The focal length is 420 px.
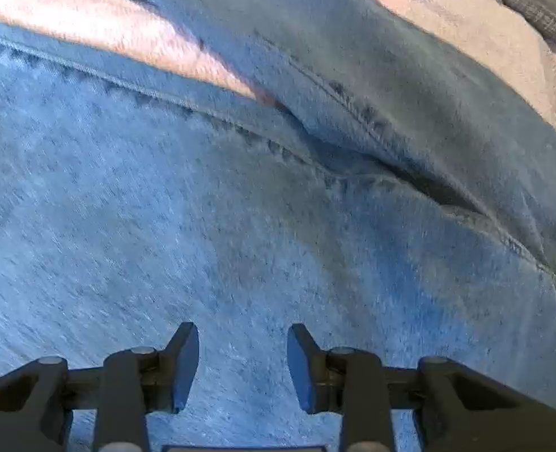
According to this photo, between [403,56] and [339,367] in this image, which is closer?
[339,367]

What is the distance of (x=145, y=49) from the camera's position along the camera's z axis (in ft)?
0.736

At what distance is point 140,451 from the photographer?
0.060 meters

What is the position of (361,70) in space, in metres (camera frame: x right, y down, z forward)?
(0.056, -0.102, 0.261)

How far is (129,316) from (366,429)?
0.126 meters

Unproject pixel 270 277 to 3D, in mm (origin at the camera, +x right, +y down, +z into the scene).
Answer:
(-3, 24, 198)

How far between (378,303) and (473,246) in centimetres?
7.1

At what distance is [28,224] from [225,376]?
0.111 m

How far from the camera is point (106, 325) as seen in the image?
0.161 meters

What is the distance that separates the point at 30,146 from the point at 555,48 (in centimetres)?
67.2

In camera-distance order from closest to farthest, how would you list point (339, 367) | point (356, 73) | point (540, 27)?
point (339, 367) → point (356, 73) → point (540, 27)

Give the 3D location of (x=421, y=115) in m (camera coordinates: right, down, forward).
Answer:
(0.094, -0.072, 0.258)

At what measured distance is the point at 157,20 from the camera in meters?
0.236

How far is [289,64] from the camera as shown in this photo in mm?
239

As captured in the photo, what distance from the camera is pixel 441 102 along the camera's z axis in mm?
275

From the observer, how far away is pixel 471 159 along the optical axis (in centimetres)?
25.9

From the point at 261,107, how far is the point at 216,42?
0.054 metres

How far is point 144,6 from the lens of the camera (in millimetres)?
239

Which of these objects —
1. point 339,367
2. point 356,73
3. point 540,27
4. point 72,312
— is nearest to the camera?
point 339,367

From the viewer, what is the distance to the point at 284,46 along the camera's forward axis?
24.5 cm

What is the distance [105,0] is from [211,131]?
130 mm

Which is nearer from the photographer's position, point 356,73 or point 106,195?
point 106,195

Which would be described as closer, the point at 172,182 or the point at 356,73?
the point at 172,182
